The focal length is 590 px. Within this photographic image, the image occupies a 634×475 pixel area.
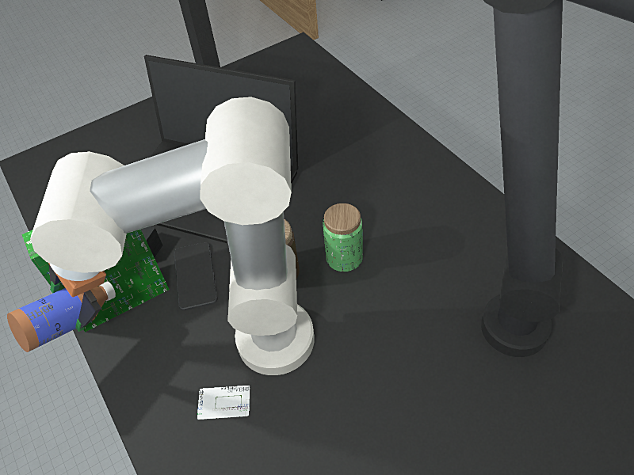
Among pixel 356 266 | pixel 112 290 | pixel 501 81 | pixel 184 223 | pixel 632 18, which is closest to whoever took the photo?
pixel 632 18

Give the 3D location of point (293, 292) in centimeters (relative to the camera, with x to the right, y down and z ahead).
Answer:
(-3.5, 8.3, 88.9)

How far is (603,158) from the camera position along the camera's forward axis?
2.488m

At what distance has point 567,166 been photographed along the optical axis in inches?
97.36

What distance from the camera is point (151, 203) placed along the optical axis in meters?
0.694

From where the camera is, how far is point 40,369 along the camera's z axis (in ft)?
6.694

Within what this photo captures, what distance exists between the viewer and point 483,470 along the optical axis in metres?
0.887

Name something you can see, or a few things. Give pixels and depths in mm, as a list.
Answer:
- jar (343, 237): 1049 mm
- card (223, 402): 983 mm
- bottle (51, 317): 893 mm

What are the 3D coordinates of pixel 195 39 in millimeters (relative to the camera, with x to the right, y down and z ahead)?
(-442, -718, 2137)

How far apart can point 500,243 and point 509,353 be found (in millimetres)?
247

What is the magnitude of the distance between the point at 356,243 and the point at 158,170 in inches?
18.58

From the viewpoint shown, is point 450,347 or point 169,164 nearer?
point 169,164

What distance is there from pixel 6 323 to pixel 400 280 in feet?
5.558

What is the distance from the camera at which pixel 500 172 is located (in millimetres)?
2480

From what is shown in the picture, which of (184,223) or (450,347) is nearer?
(450,347)

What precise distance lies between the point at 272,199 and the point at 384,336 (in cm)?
45.5

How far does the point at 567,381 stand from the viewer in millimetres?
966

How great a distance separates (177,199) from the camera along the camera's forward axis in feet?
2.270
